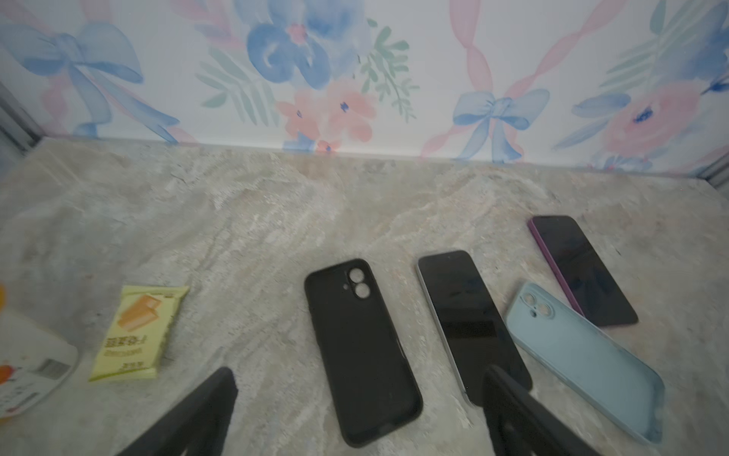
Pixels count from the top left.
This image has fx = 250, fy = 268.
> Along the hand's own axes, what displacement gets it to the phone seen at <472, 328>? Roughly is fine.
Right 12 centimeters / down 11 centimeters / forward 13 centimeters.
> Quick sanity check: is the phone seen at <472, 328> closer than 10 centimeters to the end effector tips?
No.
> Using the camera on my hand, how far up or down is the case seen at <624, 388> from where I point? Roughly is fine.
Down 16 centimeters.
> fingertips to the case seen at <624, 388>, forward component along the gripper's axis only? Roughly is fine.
10 centimeters.
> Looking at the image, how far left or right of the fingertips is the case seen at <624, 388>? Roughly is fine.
Right 27 centimeters.
